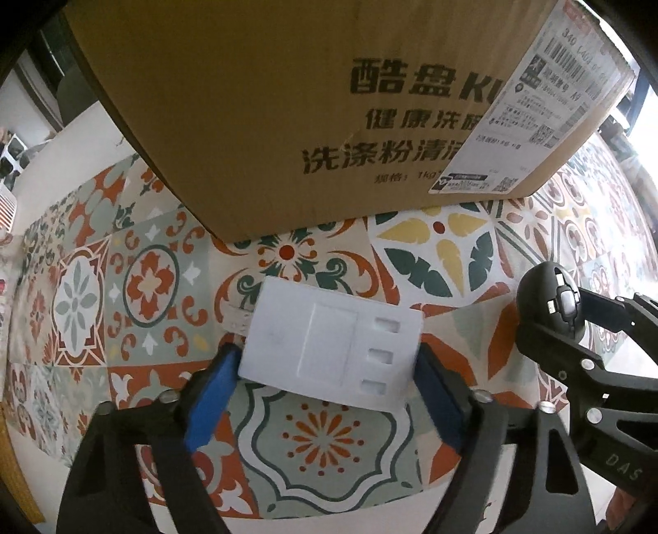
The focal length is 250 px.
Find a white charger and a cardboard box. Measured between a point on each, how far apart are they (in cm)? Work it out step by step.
White charger: pixel (313, 341), depth ≈ 10.6 cm
Cardboard box: pixel (277, 116), depth ≈ 6.2 cm
Difference across the image ≈ 7.6 cm
Depth difference = 10.6 − 6.2 = 4.4 cm
Total distance = √(difference across the image² + depth difference²) = √(7.6² + 4.4²) = 8.8 cm
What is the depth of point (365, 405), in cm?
9.9
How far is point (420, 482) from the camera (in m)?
0.099
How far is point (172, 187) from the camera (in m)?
0.080
